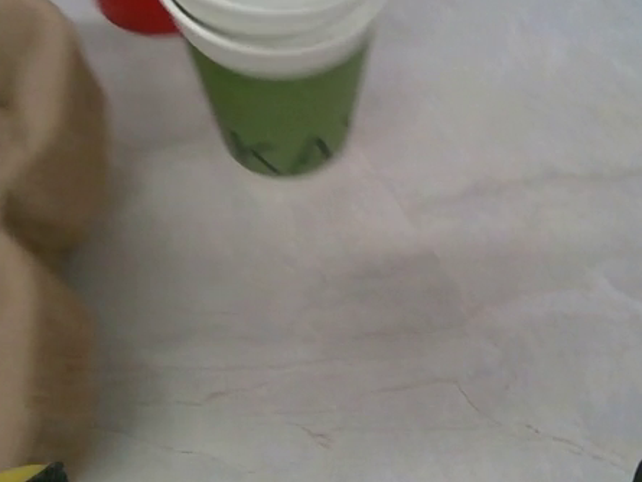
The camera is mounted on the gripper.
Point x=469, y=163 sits 31 cm from the camera.
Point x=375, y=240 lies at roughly 28 cm from the camera.
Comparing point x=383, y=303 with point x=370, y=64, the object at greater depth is point x=370, y=64.
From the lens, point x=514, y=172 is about 30 cm away.
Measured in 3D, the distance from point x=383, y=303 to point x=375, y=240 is 3 cm.
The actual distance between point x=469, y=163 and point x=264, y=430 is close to 17 cm.
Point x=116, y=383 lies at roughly 25 cm from the camera.
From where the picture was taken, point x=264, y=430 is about 24 cm away.
